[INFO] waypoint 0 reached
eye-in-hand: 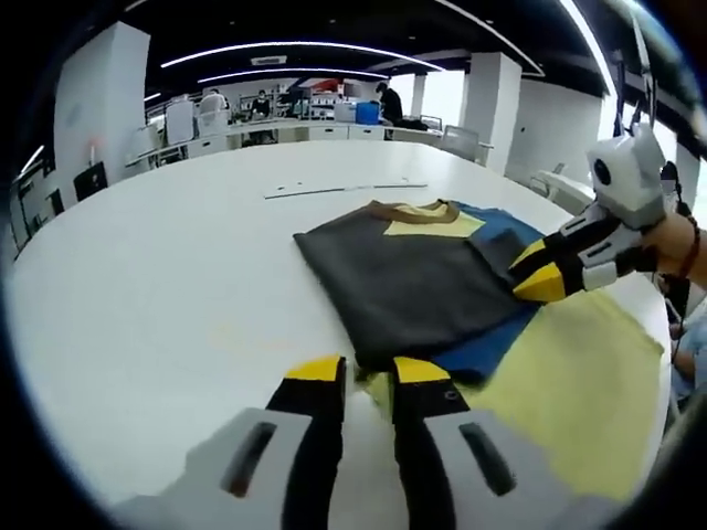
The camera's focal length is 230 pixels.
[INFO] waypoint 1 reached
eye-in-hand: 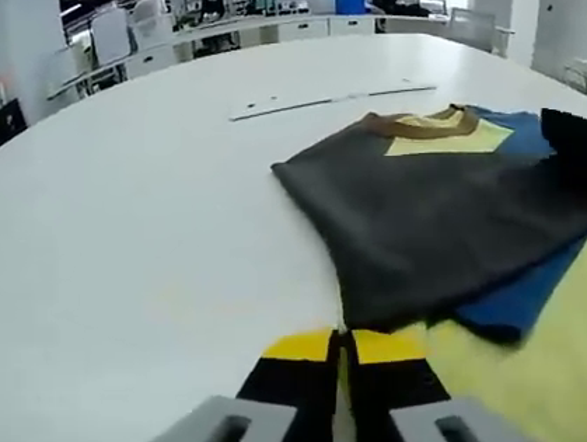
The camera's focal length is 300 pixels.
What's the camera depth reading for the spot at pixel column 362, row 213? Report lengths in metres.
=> 0.18 m
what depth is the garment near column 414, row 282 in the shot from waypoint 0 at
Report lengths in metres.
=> 0.18 m
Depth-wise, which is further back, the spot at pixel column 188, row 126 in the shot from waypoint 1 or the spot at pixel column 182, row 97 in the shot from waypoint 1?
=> The spot at pixel column 182, row 97 in the shot from waypoint 1
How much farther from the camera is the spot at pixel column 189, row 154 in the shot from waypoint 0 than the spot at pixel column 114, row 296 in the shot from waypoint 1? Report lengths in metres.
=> 1.30 m
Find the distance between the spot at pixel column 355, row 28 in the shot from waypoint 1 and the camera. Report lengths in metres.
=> 1.98 m
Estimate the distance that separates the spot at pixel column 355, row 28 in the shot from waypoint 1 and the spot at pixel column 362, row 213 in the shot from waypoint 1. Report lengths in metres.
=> 2.41 m
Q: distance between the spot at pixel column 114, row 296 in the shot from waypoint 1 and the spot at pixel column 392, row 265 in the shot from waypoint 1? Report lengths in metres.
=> 0.17 m
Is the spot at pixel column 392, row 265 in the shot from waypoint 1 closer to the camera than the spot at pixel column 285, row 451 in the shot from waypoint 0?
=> No
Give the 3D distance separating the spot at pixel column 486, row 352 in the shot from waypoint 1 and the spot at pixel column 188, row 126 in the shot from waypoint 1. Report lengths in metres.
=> 0.36 m
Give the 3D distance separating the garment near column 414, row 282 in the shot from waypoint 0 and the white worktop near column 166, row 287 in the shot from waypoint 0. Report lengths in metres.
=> 0.22 m
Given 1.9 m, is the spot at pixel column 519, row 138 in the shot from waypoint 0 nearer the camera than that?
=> No
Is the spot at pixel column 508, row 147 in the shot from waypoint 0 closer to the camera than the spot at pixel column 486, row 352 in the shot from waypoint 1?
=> No
